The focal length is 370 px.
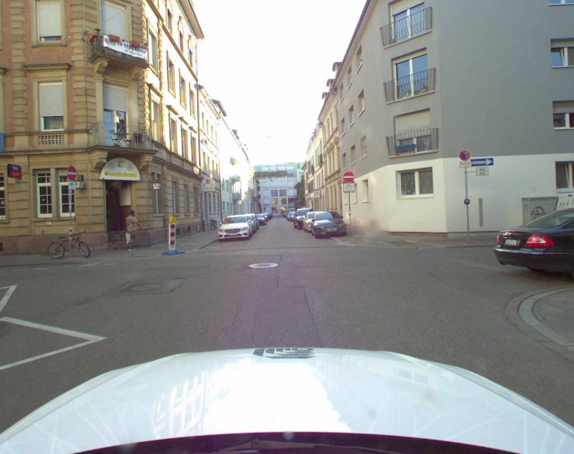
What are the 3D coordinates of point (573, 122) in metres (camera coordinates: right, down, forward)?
(14.36, -5.24, 18.65)

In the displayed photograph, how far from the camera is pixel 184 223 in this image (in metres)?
25.0

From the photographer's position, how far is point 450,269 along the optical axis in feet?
28.5

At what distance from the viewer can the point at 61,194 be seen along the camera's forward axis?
16219 mm

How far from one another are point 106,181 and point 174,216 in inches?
248

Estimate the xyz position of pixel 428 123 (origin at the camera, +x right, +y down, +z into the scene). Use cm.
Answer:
(637, -466, 1667)

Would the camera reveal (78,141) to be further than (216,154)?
No

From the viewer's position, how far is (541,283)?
725cm

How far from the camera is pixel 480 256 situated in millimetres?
10272

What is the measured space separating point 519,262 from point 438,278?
1532 millimetres

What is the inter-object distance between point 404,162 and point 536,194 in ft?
18.5

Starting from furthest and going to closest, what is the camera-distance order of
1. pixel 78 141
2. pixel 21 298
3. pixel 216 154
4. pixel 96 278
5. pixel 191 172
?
pixel 216 154 > pixel 191 172 > pixel 78 141 > pixel 96 278 > pixel 21 298

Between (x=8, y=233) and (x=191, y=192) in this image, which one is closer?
(x=8, y=233)

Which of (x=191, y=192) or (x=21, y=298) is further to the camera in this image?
(x=191, y=192)

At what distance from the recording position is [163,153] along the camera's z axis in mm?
20201

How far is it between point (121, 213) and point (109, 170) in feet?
9.34

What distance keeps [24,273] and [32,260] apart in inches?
149

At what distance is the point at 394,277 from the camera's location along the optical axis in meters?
8.02

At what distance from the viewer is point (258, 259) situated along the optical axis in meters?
11.3

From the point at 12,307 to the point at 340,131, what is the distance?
27.2m

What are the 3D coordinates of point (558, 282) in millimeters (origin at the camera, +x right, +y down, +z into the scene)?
(5154, 1021, 7199)

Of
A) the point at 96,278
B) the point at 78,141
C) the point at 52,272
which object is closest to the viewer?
the point at 96,278

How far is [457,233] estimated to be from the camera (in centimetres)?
1577
